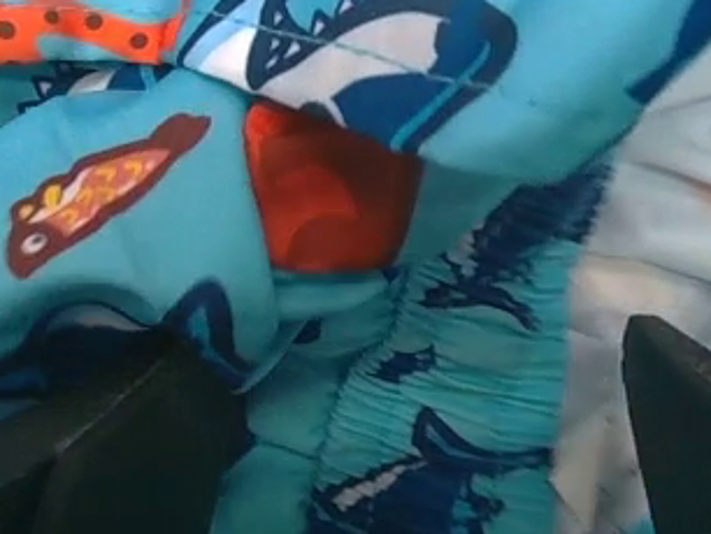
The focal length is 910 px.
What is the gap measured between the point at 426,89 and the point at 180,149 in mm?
33

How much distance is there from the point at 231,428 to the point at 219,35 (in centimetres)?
6.4

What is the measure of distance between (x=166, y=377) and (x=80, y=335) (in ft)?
0.047

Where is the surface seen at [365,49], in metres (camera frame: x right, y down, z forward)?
(0.001, -0.026, 0.109)

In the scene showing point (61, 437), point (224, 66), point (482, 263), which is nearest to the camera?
point (61, 437)

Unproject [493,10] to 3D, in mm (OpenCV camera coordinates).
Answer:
(16, -29, 101)

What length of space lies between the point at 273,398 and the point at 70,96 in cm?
6.7

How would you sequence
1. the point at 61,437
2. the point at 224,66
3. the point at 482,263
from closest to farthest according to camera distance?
the point at 61,437
the point at 224,66
the point at 482,263

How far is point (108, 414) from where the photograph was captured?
102mm

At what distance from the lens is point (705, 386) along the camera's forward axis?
0.346ft

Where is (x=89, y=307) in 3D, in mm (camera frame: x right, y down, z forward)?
(-34, 5, 120)

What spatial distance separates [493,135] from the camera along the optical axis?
0.104 metres

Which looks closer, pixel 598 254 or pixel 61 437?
pixel 61 437

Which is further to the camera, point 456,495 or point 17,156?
point 456,495

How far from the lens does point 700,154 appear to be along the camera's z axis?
0.163 m

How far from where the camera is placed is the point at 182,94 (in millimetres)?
117

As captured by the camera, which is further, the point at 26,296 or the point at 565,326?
the point at 565,326

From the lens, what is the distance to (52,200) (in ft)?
0.387

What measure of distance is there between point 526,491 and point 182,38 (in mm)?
103

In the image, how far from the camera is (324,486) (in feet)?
0.562

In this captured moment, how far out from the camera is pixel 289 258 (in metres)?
0.120

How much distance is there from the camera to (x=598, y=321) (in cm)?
17.0

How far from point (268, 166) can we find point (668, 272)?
8.7 cm
